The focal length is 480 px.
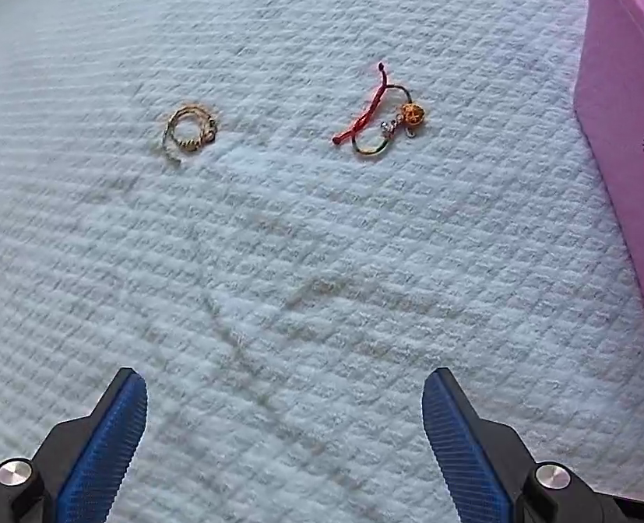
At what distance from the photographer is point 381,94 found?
0.398 m

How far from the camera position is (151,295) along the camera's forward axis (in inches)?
15.26

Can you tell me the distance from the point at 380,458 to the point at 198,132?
0.327 m

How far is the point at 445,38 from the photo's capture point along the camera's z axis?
0.416 metres

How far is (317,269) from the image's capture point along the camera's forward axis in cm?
36.2

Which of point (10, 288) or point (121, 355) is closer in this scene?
point (121, 355)

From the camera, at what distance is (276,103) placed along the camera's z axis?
427mm

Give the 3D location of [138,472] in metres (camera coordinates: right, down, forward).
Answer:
(-0.144, 0.169, 0.336)

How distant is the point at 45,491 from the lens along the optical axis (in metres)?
0.068

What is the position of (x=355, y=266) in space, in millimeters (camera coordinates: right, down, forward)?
(25, 4, 356)

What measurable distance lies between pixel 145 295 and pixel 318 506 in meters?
0.224

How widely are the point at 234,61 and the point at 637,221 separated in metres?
0.399

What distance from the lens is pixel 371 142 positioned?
39.3cm

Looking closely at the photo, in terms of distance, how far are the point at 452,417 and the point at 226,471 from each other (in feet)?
0.894

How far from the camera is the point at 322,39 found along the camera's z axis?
447 mm

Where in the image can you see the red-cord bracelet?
[380, 117]

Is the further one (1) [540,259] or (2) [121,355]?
(2) [121,355]

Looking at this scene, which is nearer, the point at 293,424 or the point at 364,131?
the point at 293,424
